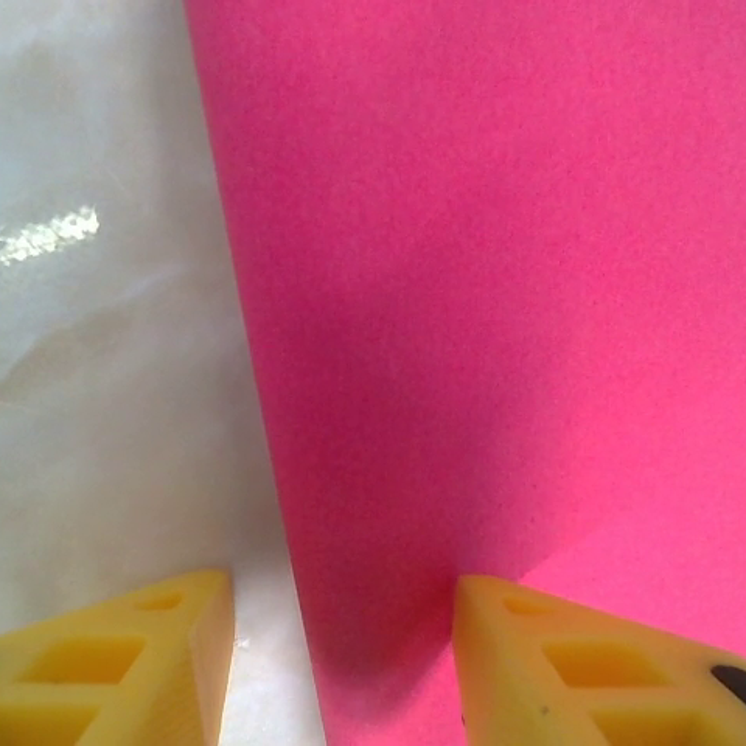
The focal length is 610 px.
Query: What lateral correction lines the TCP up with the paper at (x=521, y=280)?
[A] right: 2.4 centimeters [B] left: 2.4 centimeters
Result: A
